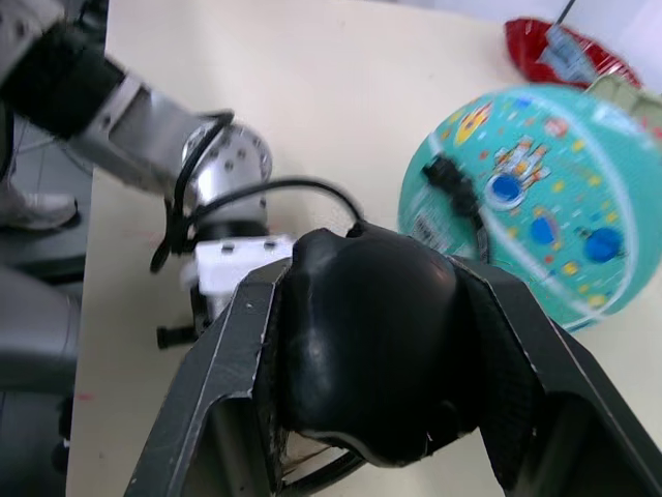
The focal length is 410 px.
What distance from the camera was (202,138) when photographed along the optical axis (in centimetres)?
24.9

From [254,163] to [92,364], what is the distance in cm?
15.9

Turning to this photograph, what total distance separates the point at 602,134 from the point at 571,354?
20.0 cm

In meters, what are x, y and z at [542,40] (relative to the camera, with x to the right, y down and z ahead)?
(0.359, -0.341, 0.680)

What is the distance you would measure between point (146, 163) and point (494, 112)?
0.691ft

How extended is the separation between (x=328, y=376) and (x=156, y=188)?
23.2cm

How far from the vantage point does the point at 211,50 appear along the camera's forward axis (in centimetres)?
48.4

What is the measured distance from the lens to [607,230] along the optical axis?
8.08 inches

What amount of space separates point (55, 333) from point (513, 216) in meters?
0.419

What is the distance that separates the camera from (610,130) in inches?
8.48

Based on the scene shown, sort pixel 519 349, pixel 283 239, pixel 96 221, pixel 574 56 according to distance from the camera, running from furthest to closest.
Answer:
pixel 574 56
pixel 96 221
pixel 283 239
pixel 519 349

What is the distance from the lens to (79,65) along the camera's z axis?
0.220m

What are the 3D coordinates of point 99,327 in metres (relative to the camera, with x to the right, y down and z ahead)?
(-0.148, 0.055, 0.256)

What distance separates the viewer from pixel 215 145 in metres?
0.252

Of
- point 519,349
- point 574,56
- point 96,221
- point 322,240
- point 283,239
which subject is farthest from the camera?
point 574,56

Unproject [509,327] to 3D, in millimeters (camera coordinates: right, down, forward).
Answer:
(28, 14, 64)

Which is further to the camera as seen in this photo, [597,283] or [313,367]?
[597,283]

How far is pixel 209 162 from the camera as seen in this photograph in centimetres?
24.8

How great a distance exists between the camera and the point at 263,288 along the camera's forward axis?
0.251 feet

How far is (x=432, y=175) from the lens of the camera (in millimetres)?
216

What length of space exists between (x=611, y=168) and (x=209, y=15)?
525mm

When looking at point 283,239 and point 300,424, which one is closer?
point 300,424

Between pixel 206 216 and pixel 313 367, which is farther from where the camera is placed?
pixel 206 216
